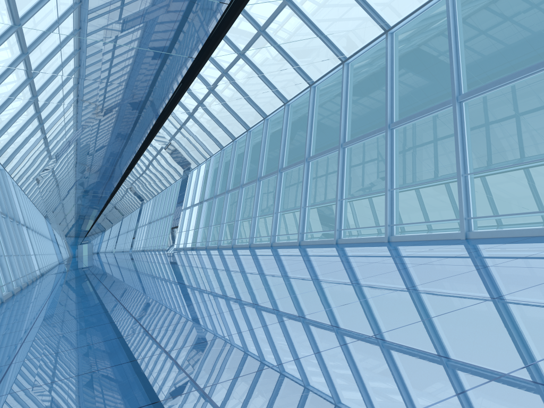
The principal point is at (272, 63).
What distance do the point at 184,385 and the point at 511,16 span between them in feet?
205

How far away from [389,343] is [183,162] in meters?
21.0

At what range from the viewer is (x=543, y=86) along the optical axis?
177 feet

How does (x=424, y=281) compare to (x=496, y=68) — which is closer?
(x=424, y=281)

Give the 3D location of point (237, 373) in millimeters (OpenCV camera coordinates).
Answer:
(-179, 1614, 2347)

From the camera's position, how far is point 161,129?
41.4 ft

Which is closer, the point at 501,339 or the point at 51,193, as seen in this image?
the point at 501,339

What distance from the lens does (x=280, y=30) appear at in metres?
7.79

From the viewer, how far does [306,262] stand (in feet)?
24.2

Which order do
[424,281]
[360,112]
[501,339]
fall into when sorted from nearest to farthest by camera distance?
[501,339], [424,281], [360,112]

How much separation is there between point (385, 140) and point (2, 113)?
9349mm

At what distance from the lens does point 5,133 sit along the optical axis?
13100 millimetres

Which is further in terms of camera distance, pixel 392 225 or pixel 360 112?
pixel 360 112

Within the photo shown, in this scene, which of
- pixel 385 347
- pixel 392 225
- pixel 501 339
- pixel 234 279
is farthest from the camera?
pixel 392 225

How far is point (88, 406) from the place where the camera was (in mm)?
2210

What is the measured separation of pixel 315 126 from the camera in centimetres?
4054

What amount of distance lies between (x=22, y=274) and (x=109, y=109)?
26.0ft

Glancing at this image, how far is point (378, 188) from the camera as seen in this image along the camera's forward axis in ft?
135

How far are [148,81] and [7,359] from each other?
18.7 ft

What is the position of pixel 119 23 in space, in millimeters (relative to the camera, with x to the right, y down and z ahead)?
(-2274, -606, 6696)

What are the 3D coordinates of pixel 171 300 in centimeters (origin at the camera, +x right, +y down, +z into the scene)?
(-122, 286, 543)

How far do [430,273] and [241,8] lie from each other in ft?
13.1

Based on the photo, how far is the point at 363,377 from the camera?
200 cm
